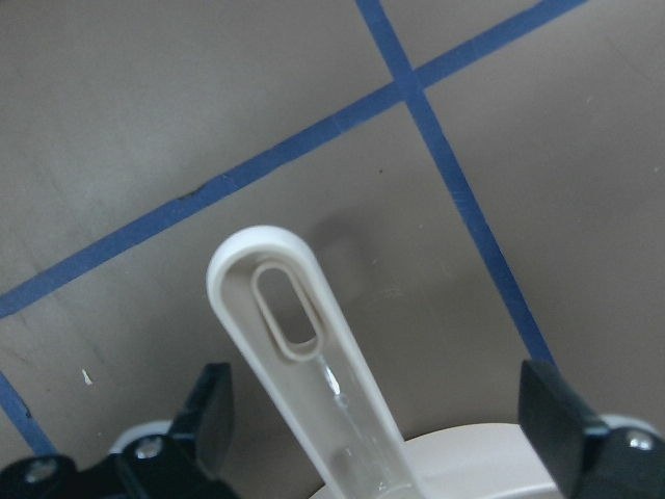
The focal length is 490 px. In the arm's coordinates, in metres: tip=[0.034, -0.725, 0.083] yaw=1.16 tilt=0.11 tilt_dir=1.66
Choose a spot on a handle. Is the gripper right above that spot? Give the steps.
Handle: at (354, 465)
Where the gripper would land: (352, 304)
Error right in the picture ≈ 0.000 m
Error up in the picture ≈ -0.083 m
Picture right, in the arm's axes = (cos(yaw), sin(yaw)) = (cos(1.16), sin(1.16)) = (0.399, 0.917)
Picture up, in the arm's axes = (-sin(yaw), cos(yaw)) = (-0.917, 0.399)
Move = error right × picture right + error up × picture up = 0.000 × (0.399, 0.917) + (-0.083) × (-0.917, 0.399) = (0.076, -0.033) m
Goal = tip + move = (0.034, -0.725) + (0.076, -0.033) = (0.110, -0.758) m
Length of the move = √(0.076² + (-0.033)²) = 0.083 m
Lined up (within 0.02 m)? 0.083 ≥ 0.02, so no
